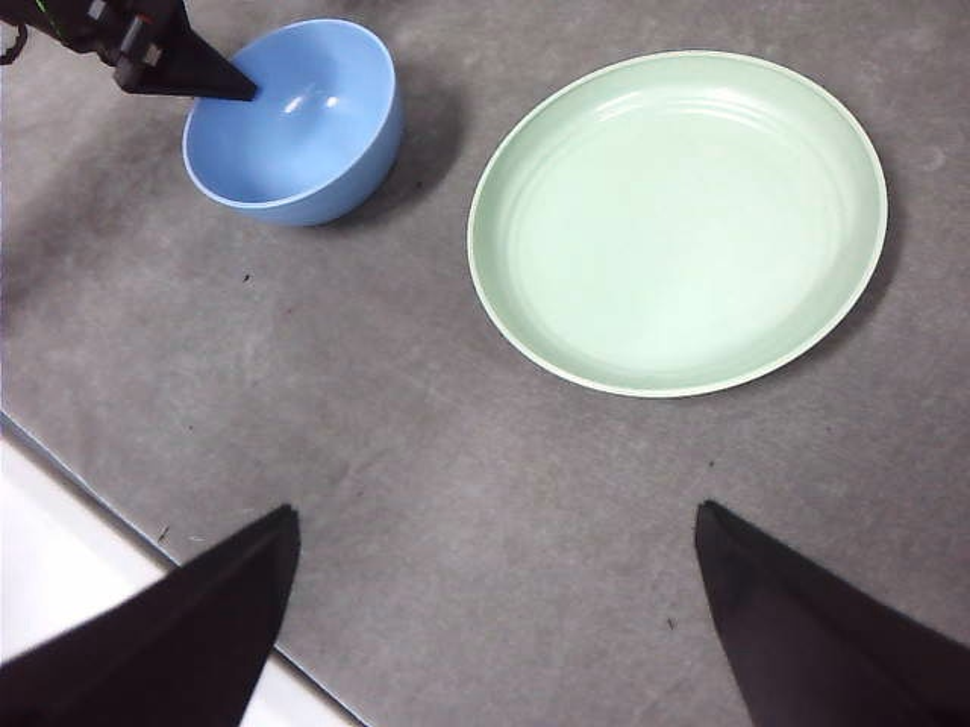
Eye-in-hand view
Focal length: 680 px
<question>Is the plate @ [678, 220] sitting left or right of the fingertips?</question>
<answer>Right.</answer>
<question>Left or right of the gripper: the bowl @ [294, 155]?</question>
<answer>Left.</answer>
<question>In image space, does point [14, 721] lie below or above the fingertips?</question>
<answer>Below.</answer>
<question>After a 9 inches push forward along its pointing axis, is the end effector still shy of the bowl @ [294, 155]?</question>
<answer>Yes.</answer>
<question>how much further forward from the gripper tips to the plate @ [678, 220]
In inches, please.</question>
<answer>10.0 inches.</answer>
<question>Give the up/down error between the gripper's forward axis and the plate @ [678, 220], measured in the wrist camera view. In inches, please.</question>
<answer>0.5 inches up.</answer>
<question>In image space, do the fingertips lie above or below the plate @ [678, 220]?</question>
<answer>Below.</answer>
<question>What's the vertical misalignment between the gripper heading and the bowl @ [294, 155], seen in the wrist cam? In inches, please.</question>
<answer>1.4 inches up.</answer>
